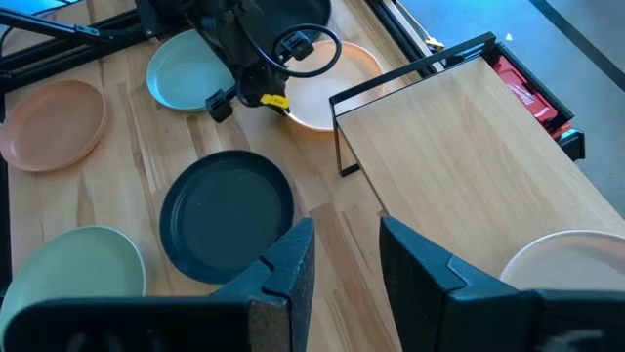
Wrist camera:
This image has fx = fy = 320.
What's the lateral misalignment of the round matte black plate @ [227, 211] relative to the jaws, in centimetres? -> left 15.2
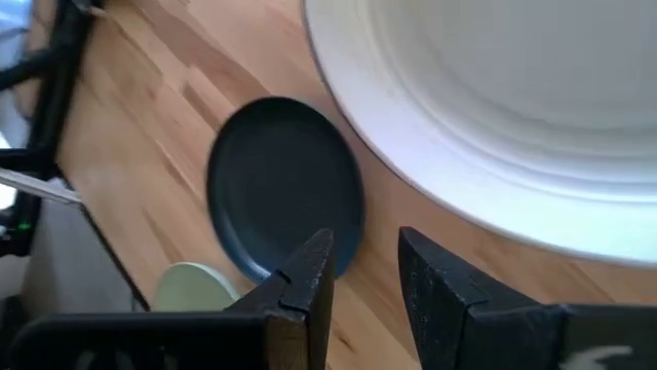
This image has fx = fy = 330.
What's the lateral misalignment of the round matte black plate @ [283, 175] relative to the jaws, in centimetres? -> left 6.6
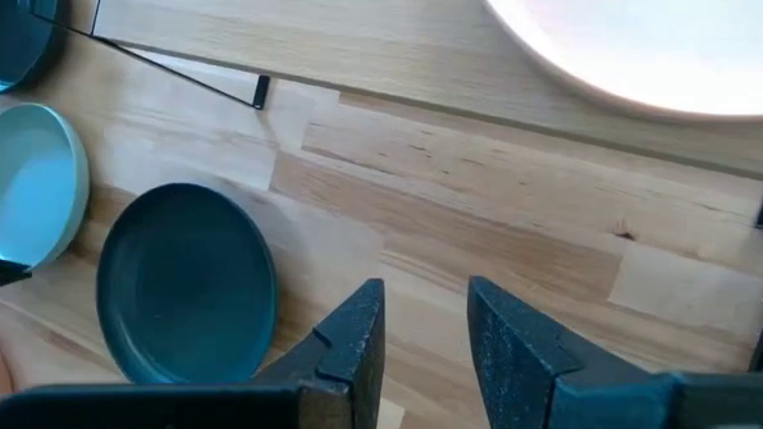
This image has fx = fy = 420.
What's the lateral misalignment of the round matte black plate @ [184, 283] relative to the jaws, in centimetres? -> left 20.5
